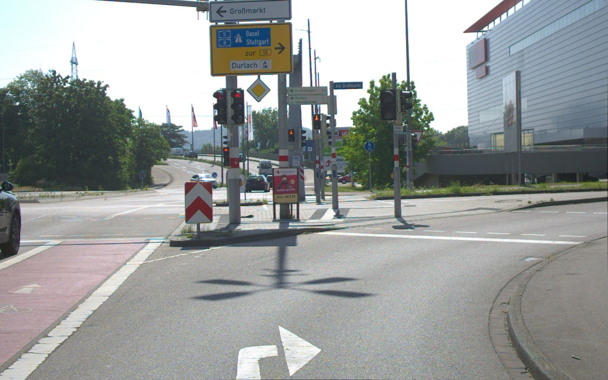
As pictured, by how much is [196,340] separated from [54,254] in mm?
9858

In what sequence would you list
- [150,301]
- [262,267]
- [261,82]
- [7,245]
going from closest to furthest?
1. [150,301]
2. [262,267]
3. [7,245]
4. [261,82]

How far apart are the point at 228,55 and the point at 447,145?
157 ft

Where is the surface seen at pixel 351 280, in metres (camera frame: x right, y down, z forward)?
(0.65, 1.24, 14.34)

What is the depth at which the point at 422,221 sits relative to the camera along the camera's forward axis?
25494 millimetres

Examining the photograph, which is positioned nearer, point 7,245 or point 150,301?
point 150,301

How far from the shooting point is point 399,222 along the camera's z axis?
994 inches

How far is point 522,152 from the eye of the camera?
59425 millimetres

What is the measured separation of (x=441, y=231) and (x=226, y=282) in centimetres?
888

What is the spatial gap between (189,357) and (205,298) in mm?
3990

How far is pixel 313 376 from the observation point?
26.9 feet

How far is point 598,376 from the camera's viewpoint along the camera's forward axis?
758cm

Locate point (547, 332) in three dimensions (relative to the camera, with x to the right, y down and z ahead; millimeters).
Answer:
(2118, 1251, 9338)

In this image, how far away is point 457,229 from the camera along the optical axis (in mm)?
23194

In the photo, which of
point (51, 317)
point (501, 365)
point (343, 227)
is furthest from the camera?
point (343, 227)

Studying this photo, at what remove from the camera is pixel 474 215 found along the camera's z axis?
88.6 ft

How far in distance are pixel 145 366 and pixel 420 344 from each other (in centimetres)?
241

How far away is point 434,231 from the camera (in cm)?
2238

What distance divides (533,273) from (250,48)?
40.2 ft

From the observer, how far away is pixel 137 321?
1089 cm

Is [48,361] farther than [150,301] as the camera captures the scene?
No

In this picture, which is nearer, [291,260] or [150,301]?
[150,301]

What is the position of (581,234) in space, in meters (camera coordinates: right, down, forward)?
(5.48, 0.93, 21.24)
